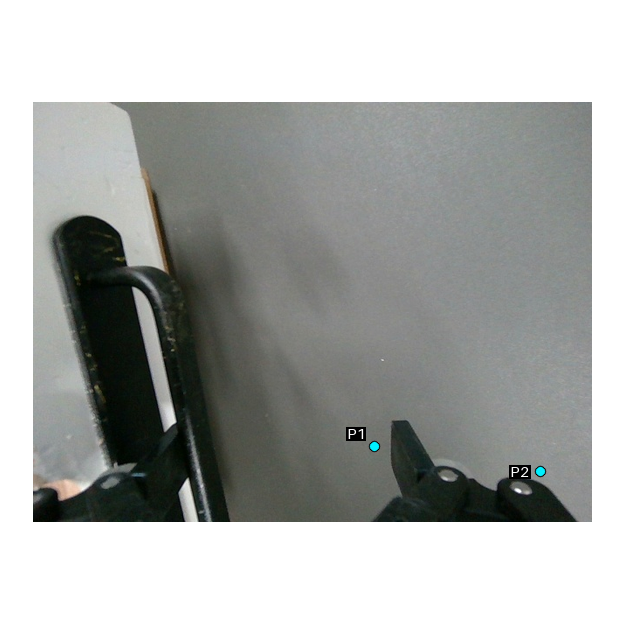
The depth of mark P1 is 28.6cm.
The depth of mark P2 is 25.6cm.
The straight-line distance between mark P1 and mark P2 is 12.6cm.
